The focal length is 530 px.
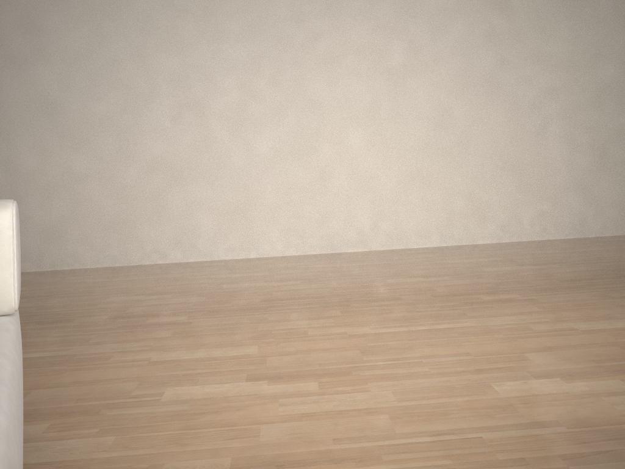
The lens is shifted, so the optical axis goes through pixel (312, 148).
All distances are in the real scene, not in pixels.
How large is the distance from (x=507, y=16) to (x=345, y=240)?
7.20ft

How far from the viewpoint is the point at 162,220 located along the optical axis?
4.04m

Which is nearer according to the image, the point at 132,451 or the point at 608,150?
the point at 132,451

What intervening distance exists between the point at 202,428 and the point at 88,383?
1.77 ft

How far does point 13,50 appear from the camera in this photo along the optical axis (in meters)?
4.04

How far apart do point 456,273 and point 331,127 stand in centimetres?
157

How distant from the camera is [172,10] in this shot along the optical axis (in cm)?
413

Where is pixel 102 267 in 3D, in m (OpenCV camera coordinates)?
(-1.55, 0.88, 3.96)

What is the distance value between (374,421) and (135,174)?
10.4 feet

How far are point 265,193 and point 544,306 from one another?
2.30m

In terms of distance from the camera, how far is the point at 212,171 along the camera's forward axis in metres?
4.08

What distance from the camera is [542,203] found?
421 cm

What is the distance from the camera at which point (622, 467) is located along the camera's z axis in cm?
103

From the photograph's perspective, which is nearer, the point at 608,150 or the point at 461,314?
the point at 461,314

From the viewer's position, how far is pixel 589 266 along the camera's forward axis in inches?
119

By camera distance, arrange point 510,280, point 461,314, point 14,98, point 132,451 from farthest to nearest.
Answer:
point 14,98, point 510,280, point 461,314, point 132,451

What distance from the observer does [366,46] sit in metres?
4.20

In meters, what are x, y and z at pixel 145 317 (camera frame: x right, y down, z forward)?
(-0.75, 0.76, 2.41)

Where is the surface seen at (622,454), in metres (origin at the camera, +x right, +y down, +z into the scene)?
(0.63, 0.62, 1.08)

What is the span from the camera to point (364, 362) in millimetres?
1682

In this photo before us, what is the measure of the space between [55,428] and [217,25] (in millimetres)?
3259

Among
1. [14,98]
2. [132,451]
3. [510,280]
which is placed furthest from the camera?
[14,98]
